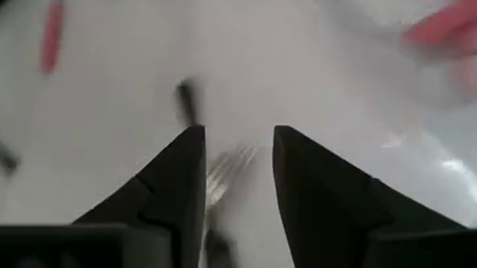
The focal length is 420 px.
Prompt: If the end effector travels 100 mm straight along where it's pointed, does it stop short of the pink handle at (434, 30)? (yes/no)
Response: Yes

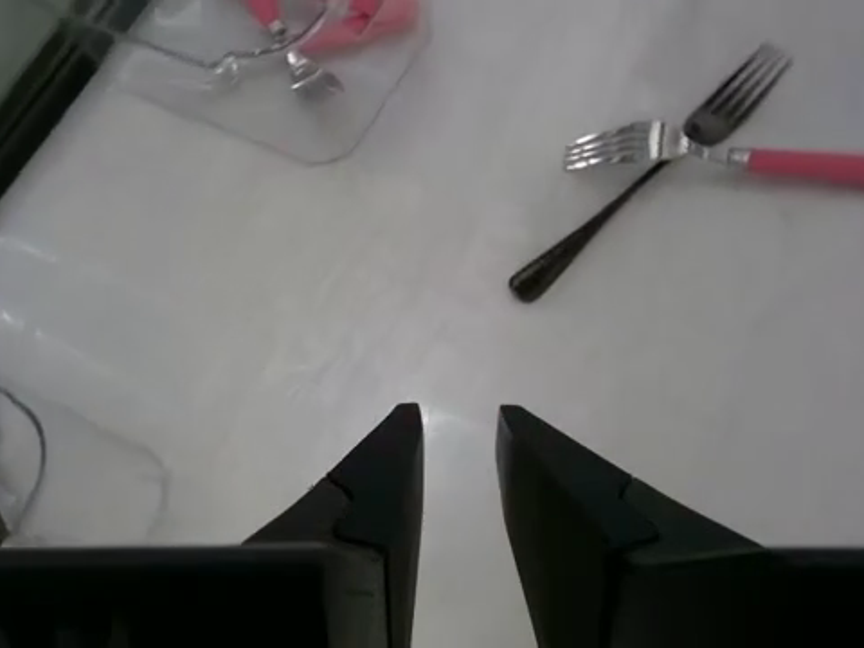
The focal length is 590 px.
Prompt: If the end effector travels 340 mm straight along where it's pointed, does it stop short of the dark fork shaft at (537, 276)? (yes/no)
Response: No

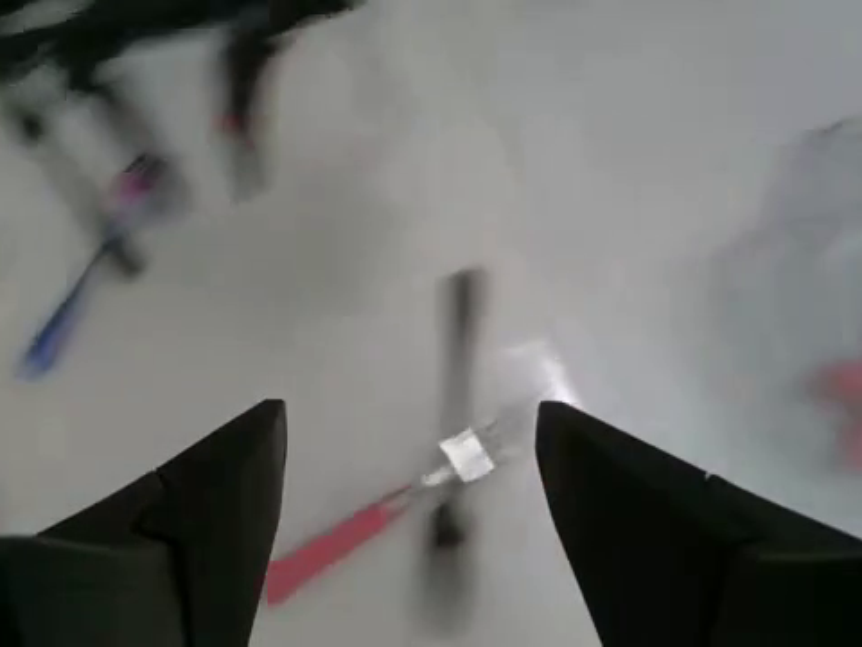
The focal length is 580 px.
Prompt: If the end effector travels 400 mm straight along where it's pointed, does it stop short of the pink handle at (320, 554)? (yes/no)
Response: No

